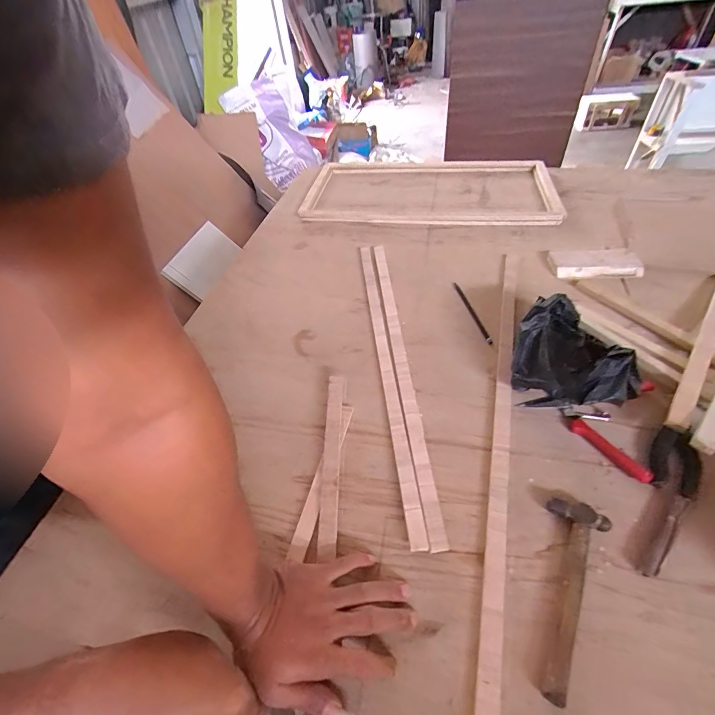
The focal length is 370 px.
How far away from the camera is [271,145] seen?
6.372ft

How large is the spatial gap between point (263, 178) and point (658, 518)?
6.879ft

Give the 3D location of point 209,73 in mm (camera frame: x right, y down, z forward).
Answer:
(-744, -1427, 1869)

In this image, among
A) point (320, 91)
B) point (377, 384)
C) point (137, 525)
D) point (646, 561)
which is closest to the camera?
point (137, 525)

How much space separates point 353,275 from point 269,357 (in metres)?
0.25

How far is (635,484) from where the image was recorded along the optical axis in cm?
44.3

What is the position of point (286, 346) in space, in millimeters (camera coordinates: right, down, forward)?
(-127, -20, 661)

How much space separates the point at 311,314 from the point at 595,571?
550mm

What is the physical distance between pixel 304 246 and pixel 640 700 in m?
0.84

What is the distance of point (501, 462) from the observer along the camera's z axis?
1.553ft

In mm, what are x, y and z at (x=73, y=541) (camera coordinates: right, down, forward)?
(-341, 222, 448)

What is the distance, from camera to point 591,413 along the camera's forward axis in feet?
1.69

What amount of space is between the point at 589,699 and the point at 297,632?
264 millimetres

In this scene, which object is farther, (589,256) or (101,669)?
(589,256)

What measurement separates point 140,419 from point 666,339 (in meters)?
0.71

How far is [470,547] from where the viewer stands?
419 millimetres

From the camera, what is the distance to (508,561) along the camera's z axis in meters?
0.41

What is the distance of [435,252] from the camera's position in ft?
2.58

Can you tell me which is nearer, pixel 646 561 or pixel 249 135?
pixel 646 561

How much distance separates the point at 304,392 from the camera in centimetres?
59.5

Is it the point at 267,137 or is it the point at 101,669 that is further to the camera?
the point at 267,137

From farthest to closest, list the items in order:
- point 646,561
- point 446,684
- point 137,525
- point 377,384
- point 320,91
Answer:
point 320,91, point 377,384, point 646,561, point 446,684, point 137,525

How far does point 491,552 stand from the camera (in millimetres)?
410
